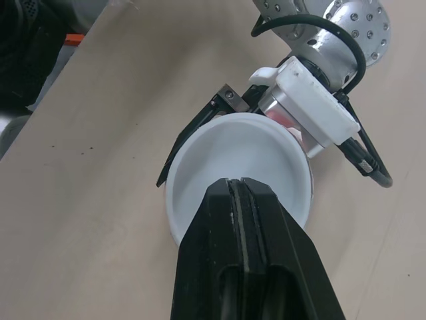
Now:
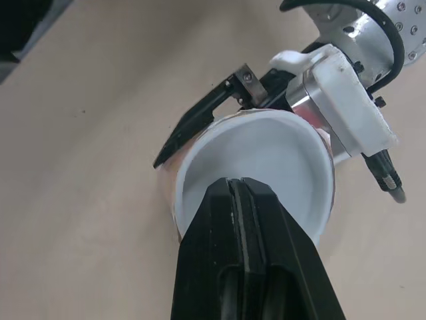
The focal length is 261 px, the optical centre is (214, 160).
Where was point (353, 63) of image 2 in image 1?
[320, 73]
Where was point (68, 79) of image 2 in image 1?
[75, 119]
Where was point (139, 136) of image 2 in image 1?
[143, 162]
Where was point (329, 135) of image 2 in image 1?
[300, 132]
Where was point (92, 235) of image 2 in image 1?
[110, 258]
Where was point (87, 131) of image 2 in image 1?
[96, 163]
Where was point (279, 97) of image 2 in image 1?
[259, 110]
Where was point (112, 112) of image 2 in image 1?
[117, 143]
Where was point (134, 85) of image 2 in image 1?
[133, 117]
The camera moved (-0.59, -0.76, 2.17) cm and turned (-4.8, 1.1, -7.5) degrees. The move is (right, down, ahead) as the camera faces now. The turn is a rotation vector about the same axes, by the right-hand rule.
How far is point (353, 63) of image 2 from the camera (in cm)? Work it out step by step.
In image 1: (320, 73)
Lens distortion: small
With the camera's turn undone = (320, 73) rotated by (4.8, -1.1, 7.5) degrees = (329, 64)
Shift in x = 329 - 353 = -24 px
Pixels from centre = 329 - 214 = 115 px
Depth = (focal length * move right - pixels from centre * move ahead) / shift = (261 * (-0.59) - 115 * 2.17) / (-24) = (-153.99 - 249.55) / (-24) = -403.54 / (-24) = 16.8 cm
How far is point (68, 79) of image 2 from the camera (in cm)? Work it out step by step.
In image 1: (75, 119)
Lens distortion: small
With the camera's turn undone = (75, 119) rotated by (4.8, -1.1, 7.5) degrees = (74, 77)
Shift in x = 74 - 68 = 6 px, too small to triangulate
Depth by eye: about 21.7 cm
